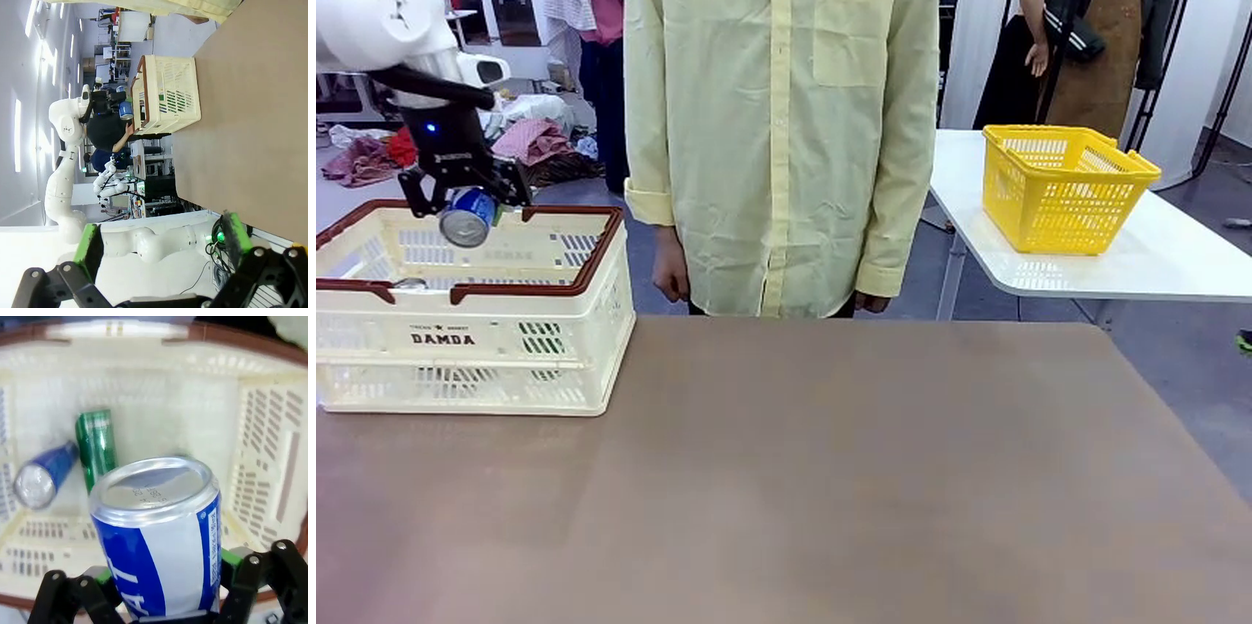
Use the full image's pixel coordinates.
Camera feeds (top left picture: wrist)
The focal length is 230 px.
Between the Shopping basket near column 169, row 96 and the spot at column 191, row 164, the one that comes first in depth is the Shopping basket near column 169, row 96.
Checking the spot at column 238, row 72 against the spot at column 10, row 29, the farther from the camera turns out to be the spot at column 10, row 29.
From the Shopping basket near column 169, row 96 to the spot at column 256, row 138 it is 378 mm.
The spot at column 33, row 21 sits 3197 mm from the camera.
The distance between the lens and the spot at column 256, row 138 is 526 mm.
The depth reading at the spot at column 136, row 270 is 1228 mm.
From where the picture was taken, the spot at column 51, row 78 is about 4342 mm away.
